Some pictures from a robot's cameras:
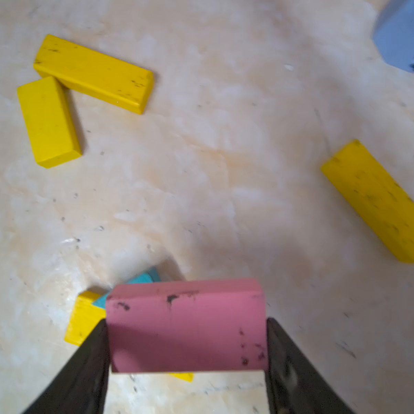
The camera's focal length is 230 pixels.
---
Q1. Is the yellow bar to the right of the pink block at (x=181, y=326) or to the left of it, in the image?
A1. left

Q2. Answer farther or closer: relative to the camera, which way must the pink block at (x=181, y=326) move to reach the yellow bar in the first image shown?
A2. farther

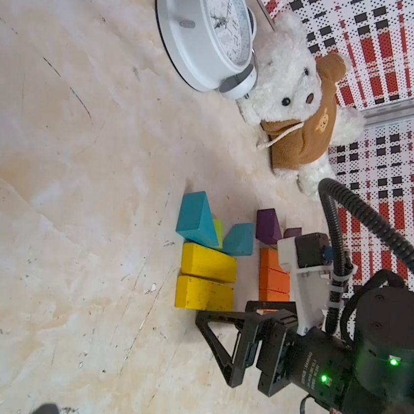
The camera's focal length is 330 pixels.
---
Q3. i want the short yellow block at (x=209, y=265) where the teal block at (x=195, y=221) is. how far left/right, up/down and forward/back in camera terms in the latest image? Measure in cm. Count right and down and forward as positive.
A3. [-1.2, -4.3, -3.0]

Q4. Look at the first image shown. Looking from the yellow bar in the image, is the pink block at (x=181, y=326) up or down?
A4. down

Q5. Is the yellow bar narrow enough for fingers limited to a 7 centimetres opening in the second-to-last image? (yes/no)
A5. yes

